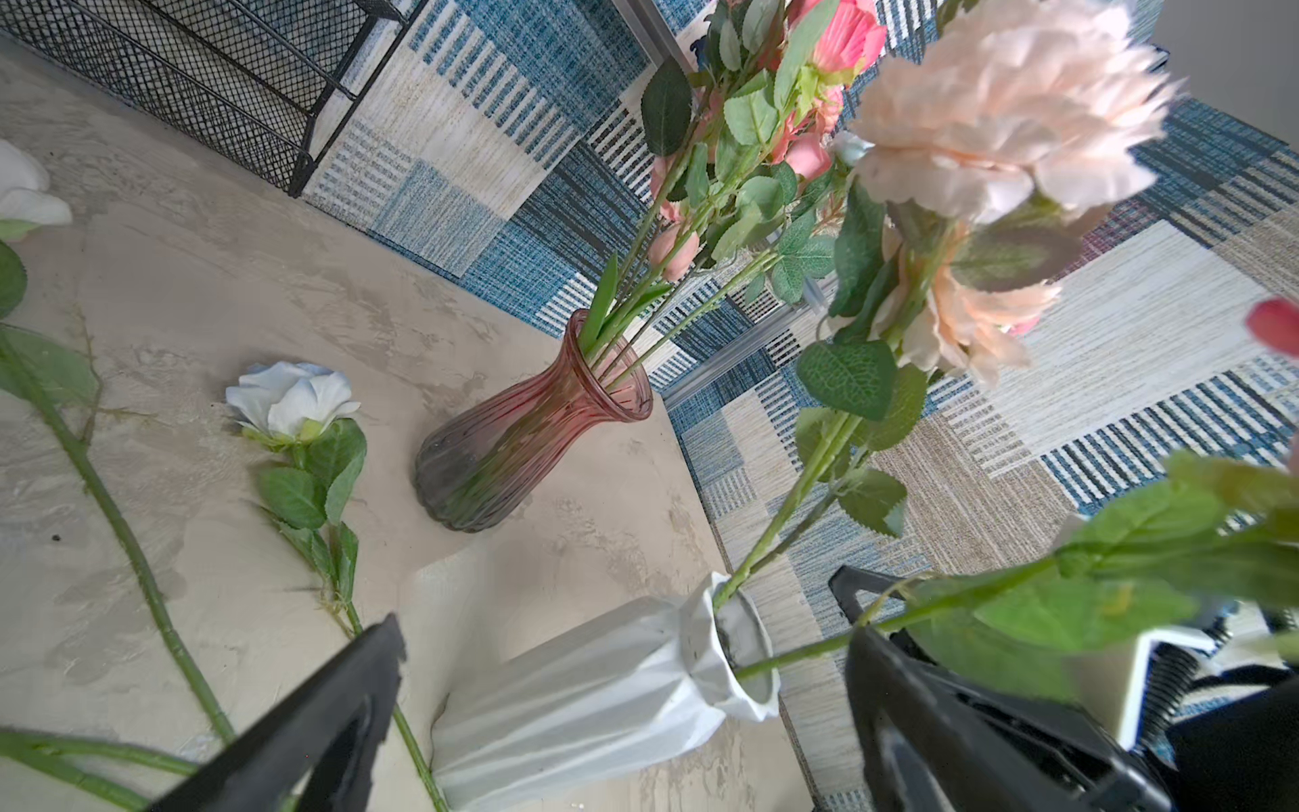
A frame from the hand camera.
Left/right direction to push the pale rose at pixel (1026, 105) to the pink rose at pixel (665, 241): left.
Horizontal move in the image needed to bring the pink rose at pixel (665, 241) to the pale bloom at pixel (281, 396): left.
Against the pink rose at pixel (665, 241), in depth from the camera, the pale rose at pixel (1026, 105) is closer.
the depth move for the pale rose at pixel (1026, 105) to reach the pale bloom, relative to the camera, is farther
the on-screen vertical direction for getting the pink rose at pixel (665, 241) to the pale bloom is down
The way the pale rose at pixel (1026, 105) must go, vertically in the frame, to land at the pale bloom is down.
